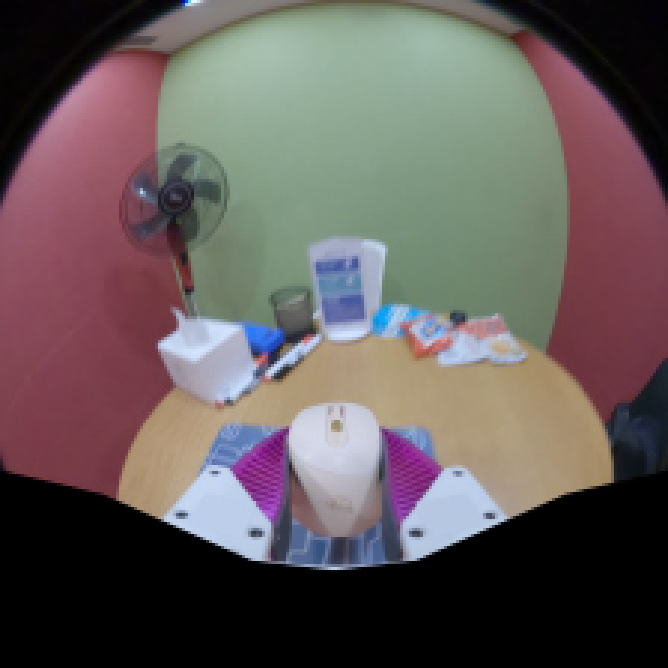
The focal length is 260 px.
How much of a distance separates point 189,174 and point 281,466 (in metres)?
1.033

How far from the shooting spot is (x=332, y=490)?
115 millimetres

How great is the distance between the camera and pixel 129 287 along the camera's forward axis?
999 mm

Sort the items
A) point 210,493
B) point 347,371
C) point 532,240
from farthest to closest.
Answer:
point 532,240
point 347,371
point 210,493

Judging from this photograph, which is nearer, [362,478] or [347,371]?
[362,478]

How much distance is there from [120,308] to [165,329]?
14.61 inches

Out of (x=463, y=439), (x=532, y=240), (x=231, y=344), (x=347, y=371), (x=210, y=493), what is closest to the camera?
(x=210, y=493)

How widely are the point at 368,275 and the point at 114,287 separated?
117.8cm

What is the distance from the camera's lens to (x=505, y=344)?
449mm

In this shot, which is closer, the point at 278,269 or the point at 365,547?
the point at 365,547

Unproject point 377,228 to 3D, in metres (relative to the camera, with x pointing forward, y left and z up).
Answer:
(1.167, -0.204, 0.501)

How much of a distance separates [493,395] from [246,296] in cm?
133.4

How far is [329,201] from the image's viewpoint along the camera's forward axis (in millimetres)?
1120

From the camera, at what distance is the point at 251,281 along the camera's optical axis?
1.362 metres

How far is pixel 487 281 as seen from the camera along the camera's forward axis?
1216mm

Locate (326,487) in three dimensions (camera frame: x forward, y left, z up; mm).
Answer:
(115, 4, -78)

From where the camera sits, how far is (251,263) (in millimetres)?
1309

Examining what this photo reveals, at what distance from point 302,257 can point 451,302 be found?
82.2cm

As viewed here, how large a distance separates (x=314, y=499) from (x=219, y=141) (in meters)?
1.483

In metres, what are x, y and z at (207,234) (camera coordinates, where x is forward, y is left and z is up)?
(0.883, 0.498, 0.388)

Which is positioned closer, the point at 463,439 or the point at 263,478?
the point at 263,478

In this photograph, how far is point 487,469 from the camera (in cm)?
24.4

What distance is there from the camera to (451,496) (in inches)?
3.02
